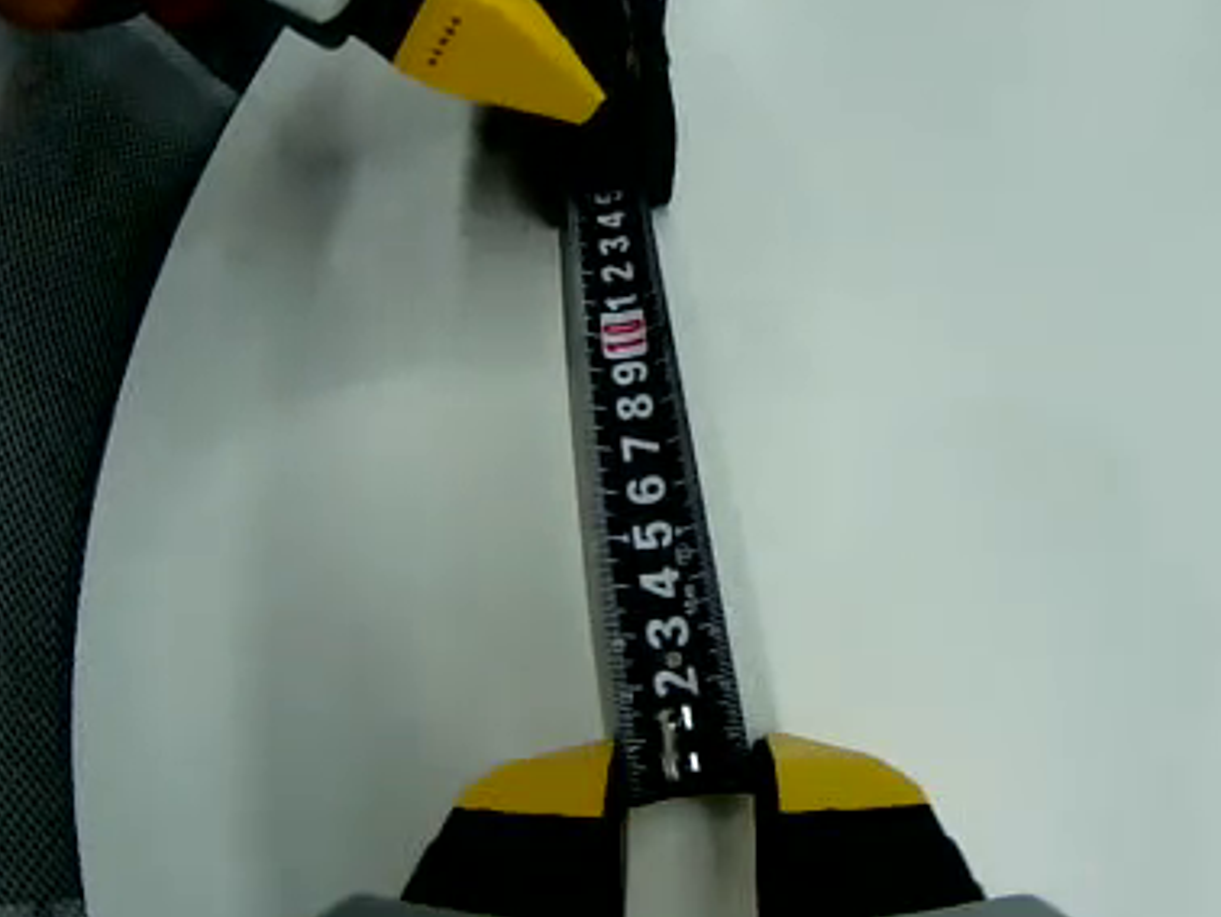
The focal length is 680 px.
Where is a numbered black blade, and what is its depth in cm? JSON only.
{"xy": [679, 734], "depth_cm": 11.1}
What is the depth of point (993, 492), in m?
0.148
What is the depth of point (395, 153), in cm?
22.2
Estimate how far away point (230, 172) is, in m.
0.233
